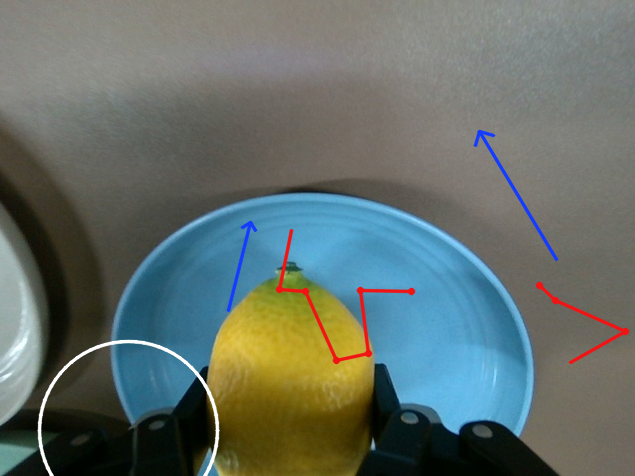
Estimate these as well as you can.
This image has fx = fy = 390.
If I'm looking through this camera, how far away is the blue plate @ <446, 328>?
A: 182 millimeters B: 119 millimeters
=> A: 182 millimeters
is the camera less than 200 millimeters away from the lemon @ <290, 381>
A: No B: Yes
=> B: Yes
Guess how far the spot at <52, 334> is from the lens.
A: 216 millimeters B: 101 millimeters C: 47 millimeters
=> A: 216 millimeters
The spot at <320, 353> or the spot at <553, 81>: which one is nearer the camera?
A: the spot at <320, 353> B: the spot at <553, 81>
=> A: the spot at <320, 353>
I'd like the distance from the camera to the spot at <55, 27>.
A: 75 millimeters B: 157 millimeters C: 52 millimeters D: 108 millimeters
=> B: 157 millimeters
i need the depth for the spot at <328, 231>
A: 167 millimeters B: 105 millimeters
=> A: 167 millimeters
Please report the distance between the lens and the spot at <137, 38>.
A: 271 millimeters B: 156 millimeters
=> B: 156 millimeters
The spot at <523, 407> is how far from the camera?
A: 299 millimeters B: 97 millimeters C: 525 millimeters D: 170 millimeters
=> D: 170 millimeters
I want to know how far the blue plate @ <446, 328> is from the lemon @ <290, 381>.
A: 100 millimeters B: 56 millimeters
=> A: 100 millimeters
